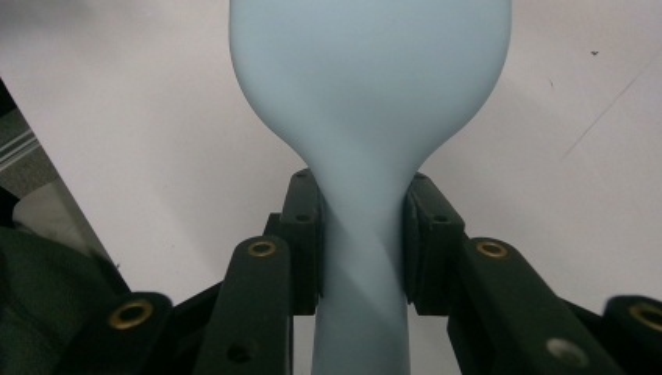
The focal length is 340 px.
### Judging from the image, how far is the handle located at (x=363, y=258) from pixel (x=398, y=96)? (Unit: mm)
38

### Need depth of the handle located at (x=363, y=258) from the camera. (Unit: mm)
81

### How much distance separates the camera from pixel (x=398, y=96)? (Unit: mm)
73

